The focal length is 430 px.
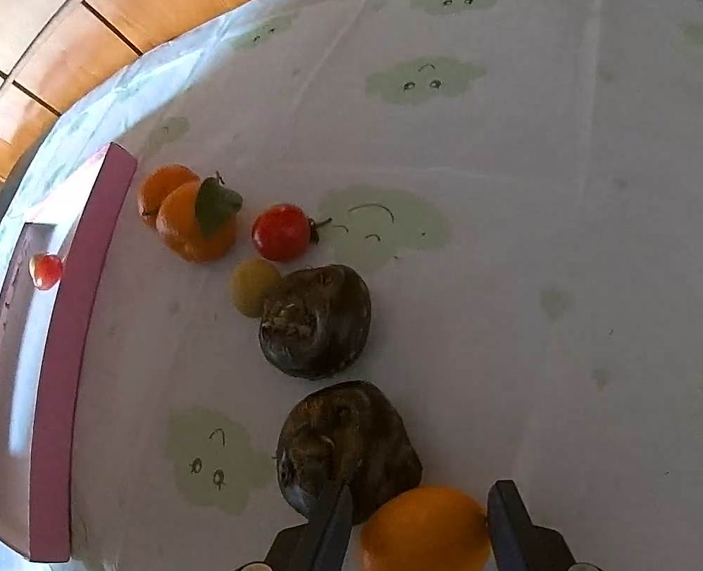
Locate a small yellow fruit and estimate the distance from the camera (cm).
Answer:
(254, 286), 18.0 cm

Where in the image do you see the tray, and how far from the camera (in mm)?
[75, 321], 245 mm

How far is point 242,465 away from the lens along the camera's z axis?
164 millimetres

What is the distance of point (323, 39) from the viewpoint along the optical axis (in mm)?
278

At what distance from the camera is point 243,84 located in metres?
0.294

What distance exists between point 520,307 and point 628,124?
10.5cm

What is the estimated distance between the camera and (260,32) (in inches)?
13.03

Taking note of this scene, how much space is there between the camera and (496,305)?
0.148 meters

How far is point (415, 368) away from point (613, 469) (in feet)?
0.253

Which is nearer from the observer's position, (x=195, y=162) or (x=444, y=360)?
(x=444, y=360)

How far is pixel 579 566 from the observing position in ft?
0.203

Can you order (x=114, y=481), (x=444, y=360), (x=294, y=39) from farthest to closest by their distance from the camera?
(x=294, y=39) → (x=114, y=481) → (x=444, y=360)

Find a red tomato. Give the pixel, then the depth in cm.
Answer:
(281,231), 18.3 cm

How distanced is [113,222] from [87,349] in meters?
0.096

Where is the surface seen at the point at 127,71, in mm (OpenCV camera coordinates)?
(-322, -316, 502)

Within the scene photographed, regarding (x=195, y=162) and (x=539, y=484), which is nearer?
(x=539, y=484)

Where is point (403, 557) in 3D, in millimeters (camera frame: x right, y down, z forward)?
(12, 69, 95)

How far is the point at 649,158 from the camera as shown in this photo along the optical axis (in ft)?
0.479

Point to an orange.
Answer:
(424, 544)

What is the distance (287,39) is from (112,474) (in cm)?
31.9

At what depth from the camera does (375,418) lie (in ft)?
0.422
